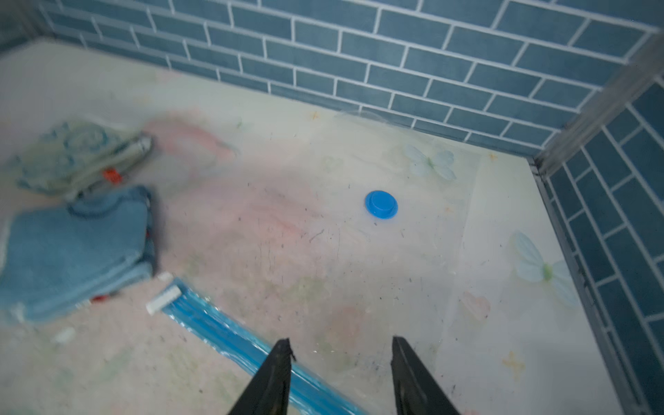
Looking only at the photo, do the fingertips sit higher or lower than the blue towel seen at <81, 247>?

lower

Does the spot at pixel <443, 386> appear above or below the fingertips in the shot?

below

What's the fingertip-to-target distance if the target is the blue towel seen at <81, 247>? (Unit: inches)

about 13.0 in

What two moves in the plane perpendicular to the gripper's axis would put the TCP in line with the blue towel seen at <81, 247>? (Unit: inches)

left 11.3 in, down 2.3 in

